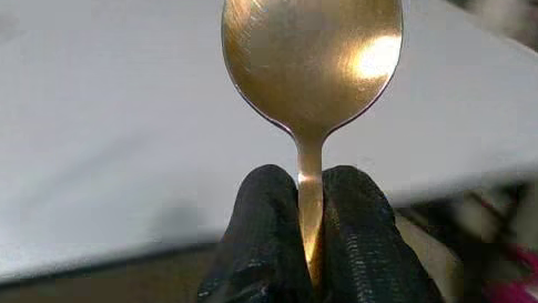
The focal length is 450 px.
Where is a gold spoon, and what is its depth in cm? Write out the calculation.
Location: (311, 33)
Edges: (223, 53), (371, 106)
Apparent size = sqrt((371 - 223)^2 + (106 - 53)^2) = 157 px
True size: about 4.0 cm
Distance = focal length * true size / apparent size = 450 * 4.0 / 157 = 11.5 cm
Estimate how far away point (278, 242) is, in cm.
6.9
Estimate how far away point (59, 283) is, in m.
0.262
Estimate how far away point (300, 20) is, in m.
0.111
